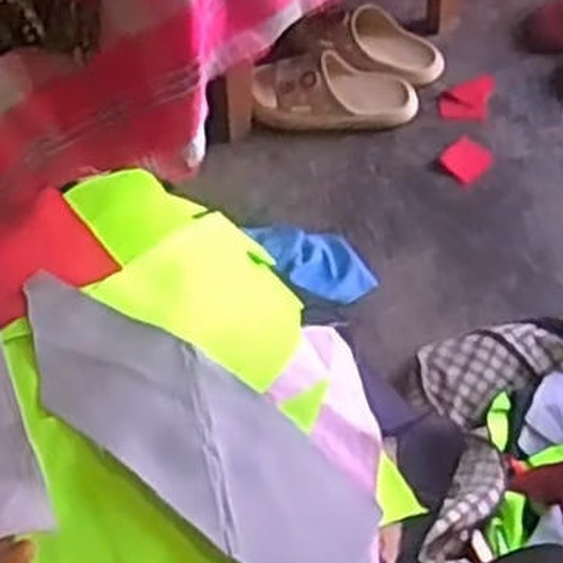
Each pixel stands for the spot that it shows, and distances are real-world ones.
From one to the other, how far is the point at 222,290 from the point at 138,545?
0.15m

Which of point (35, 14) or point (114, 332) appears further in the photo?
point (35, 14)

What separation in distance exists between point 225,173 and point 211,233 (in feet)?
1.97

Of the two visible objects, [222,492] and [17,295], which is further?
[17,295]

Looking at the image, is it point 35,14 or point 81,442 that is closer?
point 81,442

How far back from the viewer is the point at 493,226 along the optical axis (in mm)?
1207

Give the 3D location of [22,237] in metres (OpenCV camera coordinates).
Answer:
(-0.150, -0.026, 0.593)

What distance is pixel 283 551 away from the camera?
0.51 meters

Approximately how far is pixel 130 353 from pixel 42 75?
1.612 feet

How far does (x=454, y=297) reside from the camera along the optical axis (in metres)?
1.16

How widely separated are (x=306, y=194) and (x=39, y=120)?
36.2 cm

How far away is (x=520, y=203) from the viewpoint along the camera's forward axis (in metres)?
1.23

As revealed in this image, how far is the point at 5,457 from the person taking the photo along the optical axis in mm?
505

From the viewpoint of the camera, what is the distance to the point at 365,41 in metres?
1.32

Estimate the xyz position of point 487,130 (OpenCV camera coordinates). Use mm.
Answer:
(267, -196, 1299)

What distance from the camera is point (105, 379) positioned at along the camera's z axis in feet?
1.73

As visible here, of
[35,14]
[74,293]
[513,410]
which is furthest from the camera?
[513,410]

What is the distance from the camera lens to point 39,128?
0.99 m

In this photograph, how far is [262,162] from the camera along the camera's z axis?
123.9 centimetres

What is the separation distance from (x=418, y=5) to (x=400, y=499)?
3.098ft

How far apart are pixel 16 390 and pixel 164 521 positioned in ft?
0.33

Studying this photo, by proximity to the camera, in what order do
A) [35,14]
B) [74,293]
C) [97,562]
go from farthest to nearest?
[35,14] > [74,293] > [97,562]

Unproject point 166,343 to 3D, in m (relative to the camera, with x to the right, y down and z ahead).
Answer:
(-0.060, 0.032, 0.539)
